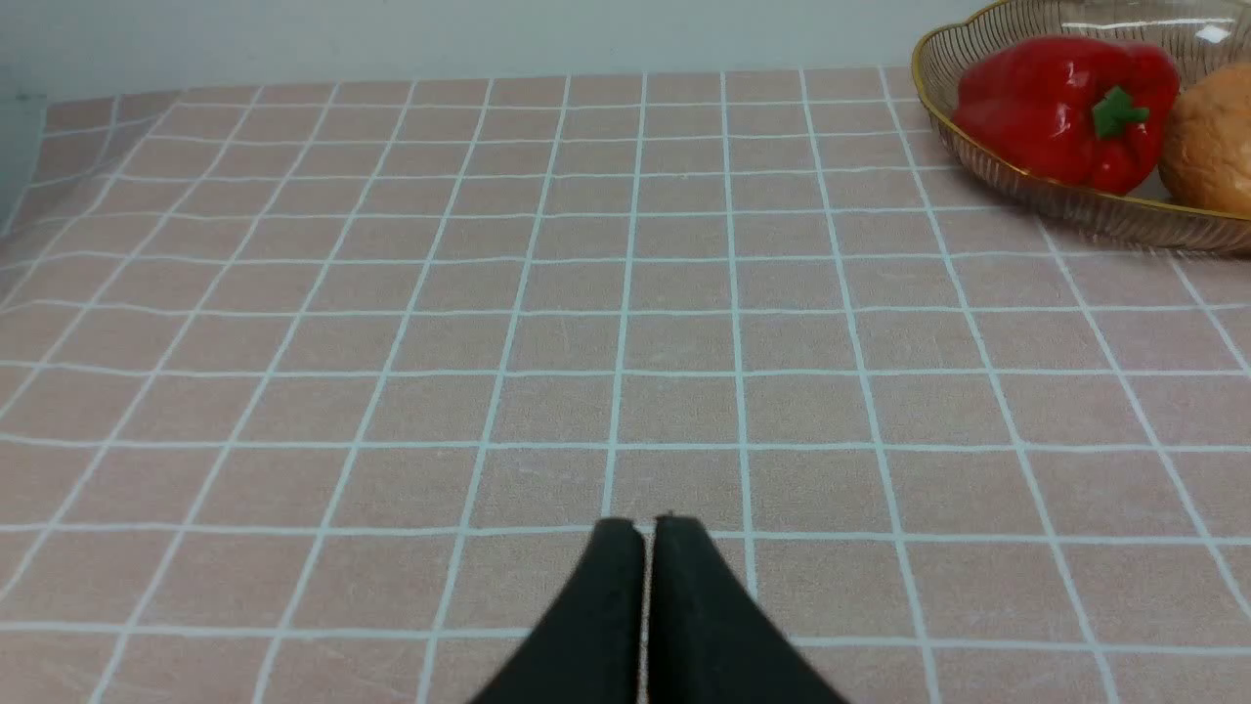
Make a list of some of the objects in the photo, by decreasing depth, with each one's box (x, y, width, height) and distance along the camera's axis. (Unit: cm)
1. brown bread roll: [1158, 63, 93, 153]; 38.0 cm
2. red bell pepper: [953, 35, 227, 160]; 37.5 cm

